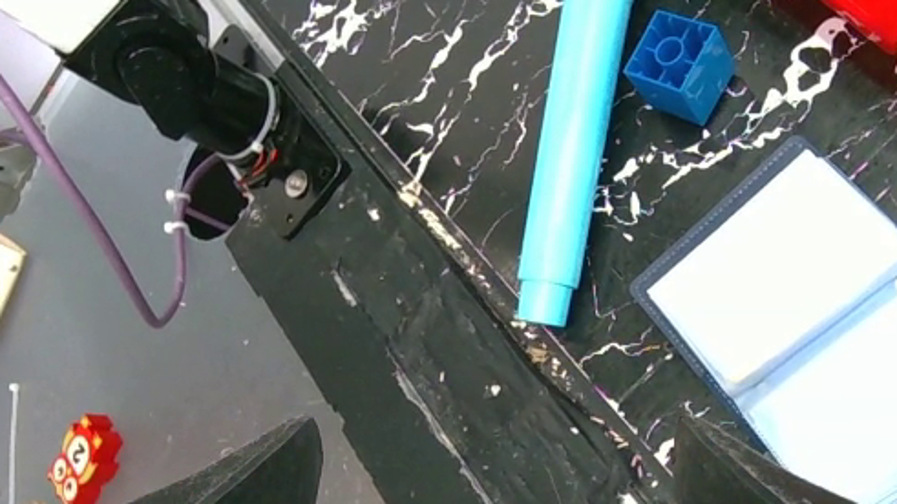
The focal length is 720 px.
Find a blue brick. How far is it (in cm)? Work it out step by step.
Location: (680, 66)
Edges: (639, 44), (725, 87)
Size in pixels = √((725 − 639)² + (87 − 44)²) = 96 px
Real size ≈ 4.7 cm
Depth = focal length × real size ÷ size in pixels = 720 × 4.7 ÷ 96 = 35.2 cm
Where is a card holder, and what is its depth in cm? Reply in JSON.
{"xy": [863, 367], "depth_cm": 29.0}
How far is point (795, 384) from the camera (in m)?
0.303
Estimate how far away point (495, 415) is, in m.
0.390
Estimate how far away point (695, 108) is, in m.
0.332
